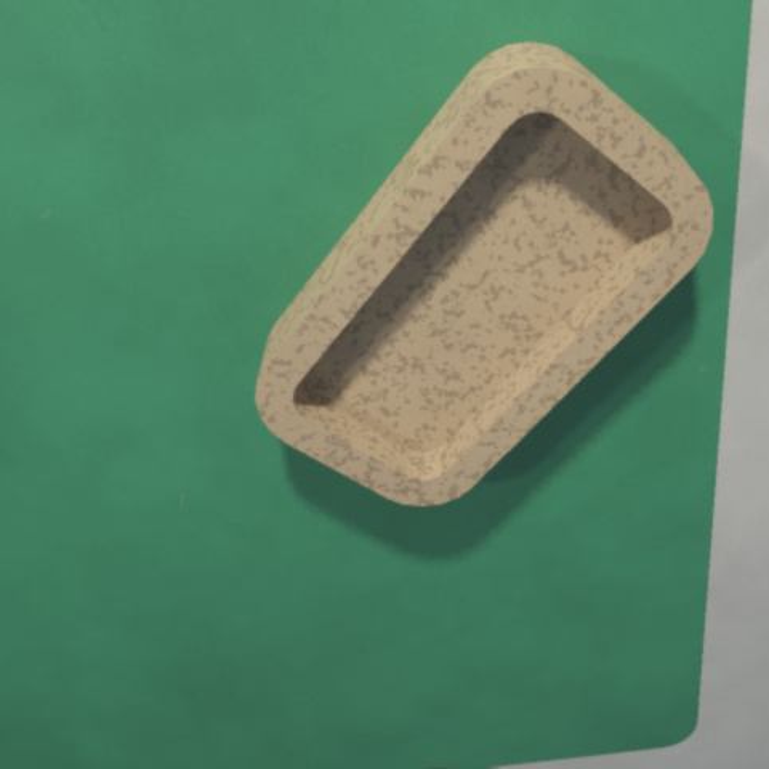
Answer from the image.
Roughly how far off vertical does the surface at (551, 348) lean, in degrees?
1

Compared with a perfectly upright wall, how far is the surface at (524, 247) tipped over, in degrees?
90

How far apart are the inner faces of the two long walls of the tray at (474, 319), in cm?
5

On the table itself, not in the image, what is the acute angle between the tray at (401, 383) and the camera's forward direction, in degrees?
34

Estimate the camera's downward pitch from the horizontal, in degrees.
56

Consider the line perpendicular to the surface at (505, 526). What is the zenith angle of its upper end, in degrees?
0

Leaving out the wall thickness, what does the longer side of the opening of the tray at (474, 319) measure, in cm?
9

